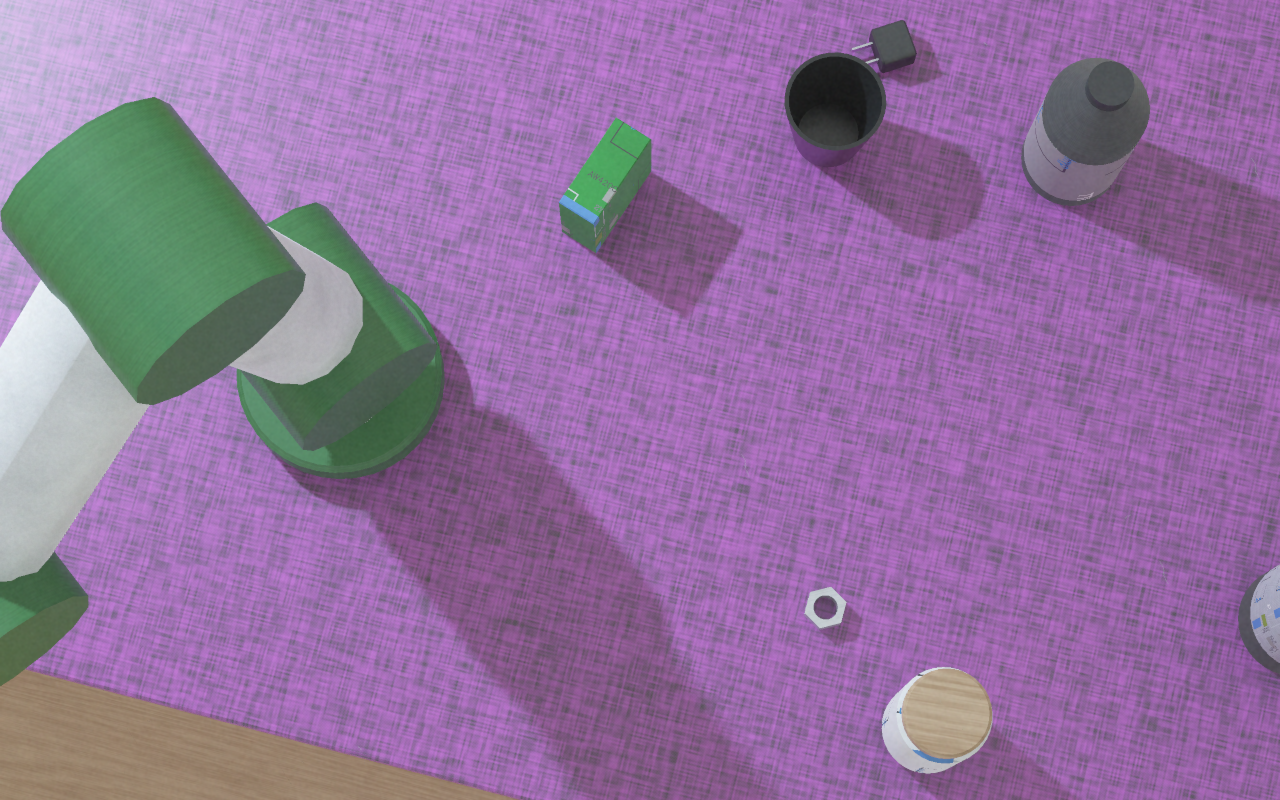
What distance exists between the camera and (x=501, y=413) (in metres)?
1.945

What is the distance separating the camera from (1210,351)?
1.952m

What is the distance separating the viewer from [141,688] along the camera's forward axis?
6.265 ft

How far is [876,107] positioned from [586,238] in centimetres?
22.0

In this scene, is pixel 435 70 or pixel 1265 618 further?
pixel 435 70

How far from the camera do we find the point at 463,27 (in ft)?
6.554

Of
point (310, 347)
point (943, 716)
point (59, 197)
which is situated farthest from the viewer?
point (943, 716)

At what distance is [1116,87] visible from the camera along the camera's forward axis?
1802 mm

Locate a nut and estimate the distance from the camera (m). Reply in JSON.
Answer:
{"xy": [834, 598], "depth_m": 1.906}

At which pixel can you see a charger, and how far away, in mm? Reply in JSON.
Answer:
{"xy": [890, 46], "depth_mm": 1970}

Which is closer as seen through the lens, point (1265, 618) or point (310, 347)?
point (310, 347)

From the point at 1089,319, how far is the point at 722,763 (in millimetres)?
405

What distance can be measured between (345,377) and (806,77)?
418 mm

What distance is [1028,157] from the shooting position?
194.7 cm

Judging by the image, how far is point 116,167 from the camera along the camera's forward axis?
139.2 centimetres

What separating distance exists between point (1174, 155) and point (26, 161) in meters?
0.817

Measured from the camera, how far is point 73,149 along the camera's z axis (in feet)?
4.573

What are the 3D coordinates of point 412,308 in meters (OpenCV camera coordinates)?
(-0.157, -0.063, 1.923)

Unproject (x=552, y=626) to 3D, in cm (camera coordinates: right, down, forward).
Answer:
(-6.0, 15.6, 191.7)
